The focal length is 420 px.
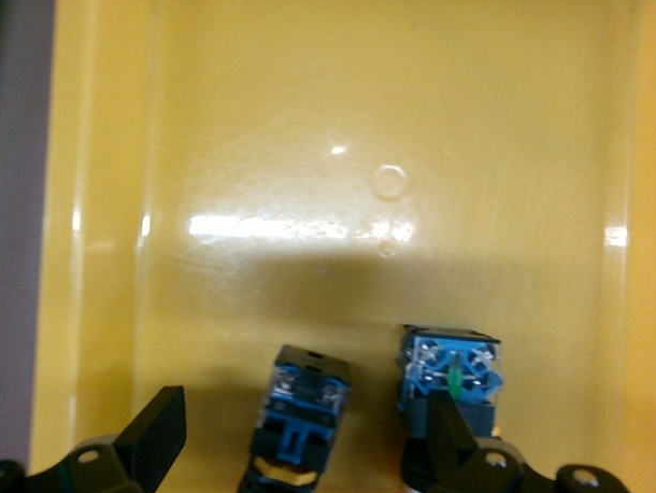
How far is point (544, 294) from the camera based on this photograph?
0.183 m

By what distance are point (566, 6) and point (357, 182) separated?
12.5 centimetres

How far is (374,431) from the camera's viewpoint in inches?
7.14

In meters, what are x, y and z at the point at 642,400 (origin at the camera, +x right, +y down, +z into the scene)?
(0.135, 0.066, 0.174)

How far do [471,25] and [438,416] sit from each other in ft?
0.544

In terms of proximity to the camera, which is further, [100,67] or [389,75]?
[389,75]

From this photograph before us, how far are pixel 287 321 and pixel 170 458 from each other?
6.8cm

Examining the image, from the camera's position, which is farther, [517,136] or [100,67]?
[517,136]

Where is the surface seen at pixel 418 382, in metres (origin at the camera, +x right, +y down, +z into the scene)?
(0.034, 0.052, 0.156)

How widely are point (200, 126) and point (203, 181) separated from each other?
2.4 centimetres

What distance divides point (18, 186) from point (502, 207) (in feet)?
0.705

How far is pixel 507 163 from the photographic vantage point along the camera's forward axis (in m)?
0.184

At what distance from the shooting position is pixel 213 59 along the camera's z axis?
0.606 feet

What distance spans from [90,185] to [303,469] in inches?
5.28

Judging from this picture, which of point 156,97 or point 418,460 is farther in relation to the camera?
point 156,97

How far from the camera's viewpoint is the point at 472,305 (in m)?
0.183

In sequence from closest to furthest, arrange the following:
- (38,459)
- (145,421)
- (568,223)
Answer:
1. (145,421)
2. (38,459)
3. (568,223)

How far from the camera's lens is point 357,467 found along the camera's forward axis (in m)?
0.181

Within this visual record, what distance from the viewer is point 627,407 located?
177 millimetres

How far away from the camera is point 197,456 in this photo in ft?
0.593

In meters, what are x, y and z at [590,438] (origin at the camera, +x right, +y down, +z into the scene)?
(0.118, 0.086, 0.181)

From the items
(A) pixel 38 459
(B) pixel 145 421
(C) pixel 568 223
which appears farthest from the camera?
(C) pixel 568 223

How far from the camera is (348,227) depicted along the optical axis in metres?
0.183
